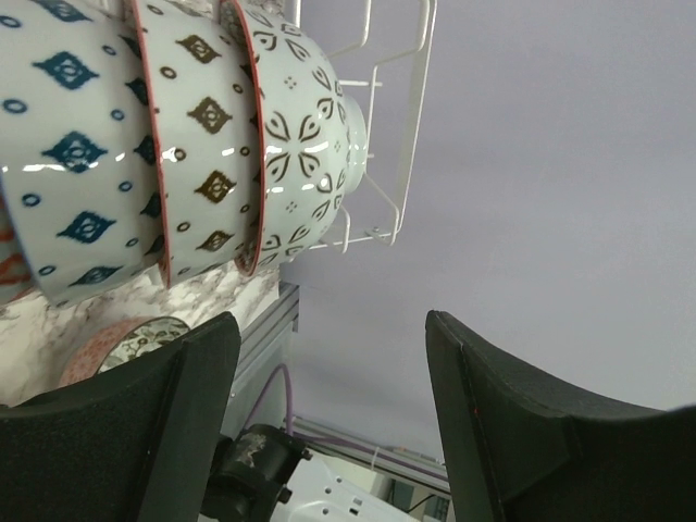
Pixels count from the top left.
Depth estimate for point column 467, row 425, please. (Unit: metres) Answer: 0.100
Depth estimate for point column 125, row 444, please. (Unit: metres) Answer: 0.074
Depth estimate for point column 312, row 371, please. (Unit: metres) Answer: 0.759
